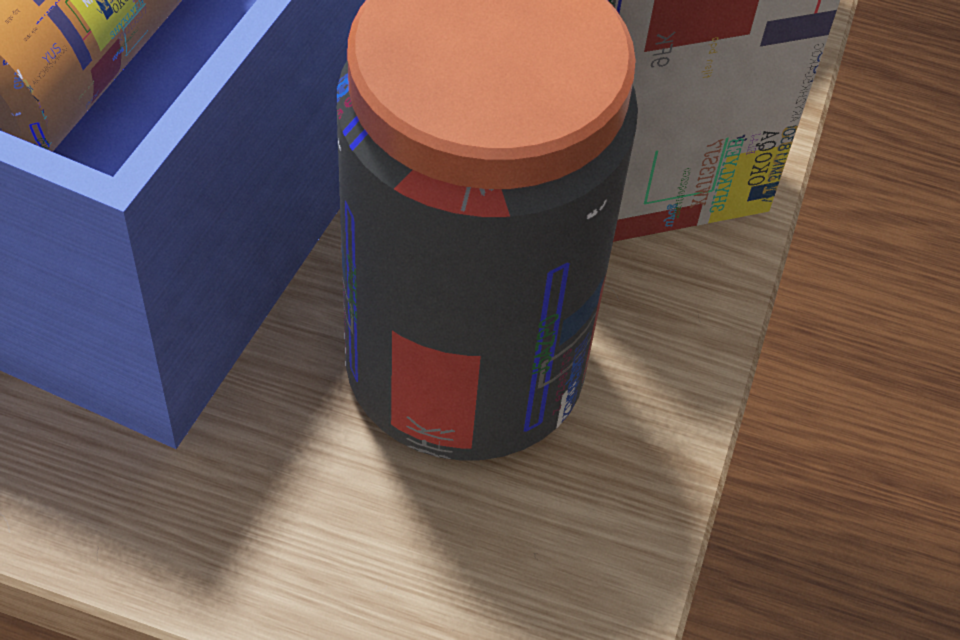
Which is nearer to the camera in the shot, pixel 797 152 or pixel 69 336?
pixel 69 336

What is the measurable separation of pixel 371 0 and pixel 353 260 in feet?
0.248

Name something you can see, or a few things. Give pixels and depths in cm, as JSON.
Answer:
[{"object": "jar", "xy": [479, 212], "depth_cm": 37.3}]

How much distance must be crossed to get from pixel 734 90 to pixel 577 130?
13.5 centimetres

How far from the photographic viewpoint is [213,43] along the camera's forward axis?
0.577 meters

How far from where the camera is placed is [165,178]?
1.295 ft

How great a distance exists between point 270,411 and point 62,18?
0.483 ft

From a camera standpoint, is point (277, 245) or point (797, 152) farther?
point (797, 152)

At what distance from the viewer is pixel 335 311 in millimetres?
512

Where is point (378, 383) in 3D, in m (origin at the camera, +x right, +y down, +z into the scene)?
(-0.031, 0.019, 0.458)

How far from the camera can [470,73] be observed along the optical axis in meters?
0.374

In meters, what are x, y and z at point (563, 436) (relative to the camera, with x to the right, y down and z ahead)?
(0.027, 0.038, 0.488)

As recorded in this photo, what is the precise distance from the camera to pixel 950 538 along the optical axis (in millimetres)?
1537

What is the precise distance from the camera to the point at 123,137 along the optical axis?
0.547 metres

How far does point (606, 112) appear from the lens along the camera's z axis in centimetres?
37.0

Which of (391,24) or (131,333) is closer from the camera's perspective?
(391,24)

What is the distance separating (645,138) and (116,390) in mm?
188

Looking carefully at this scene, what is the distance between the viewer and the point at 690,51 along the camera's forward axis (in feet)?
1.517
